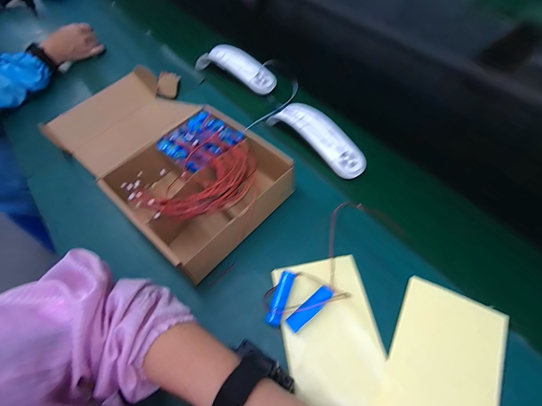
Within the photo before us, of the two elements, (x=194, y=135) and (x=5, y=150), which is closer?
(x=194, y=135)

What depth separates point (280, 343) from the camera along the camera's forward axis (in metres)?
0.343

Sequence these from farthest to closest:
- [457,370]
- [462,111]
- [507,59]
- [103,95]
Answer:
1. [507,59]
2. [462,111]
3. [103,95]
4. [457,370]

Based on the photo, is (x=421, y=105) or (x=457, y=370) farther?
(x=421, y=105)

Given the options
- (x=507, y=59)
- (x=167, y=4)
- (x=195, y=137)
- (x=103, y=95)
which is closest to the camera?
(x=195, y=137)

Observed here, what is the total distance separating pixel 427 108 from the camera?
69.8 centimetres

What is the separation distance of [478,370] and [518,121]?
0.565 meters

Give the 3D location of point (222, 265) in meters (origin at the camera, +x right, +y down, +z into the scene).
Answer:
(-0.068, 0.087, 0.399)

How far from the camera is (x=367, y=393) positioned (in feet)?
1.024

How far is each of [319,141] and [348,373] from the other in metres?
0.333

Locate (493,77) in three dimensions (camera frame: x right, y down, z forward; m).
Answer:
(0.493, -0.278, 0.635)

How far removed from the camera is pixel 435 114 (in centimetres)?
69.5

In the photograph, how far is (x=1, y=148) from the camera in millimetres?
724

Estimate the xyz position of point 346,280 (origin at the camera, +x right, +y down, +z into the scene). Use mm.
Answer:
(97, 101, 370)

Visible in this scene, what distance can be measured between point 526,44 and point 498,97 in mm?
675

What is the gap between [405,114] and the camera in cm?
71.6

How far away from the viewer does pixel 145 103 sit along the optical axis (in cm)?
59.2

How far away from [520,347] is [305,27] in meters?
1.950

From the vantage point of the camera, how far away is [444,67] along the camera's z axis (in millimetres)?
660

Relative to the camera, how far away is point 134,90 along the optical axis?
1.933 feet

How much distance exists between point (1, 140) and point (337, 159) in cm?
82.1

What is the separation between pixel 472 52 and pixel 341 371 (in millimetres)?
1326

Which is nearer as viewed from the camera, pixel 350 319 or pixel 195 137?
pixel 350 319
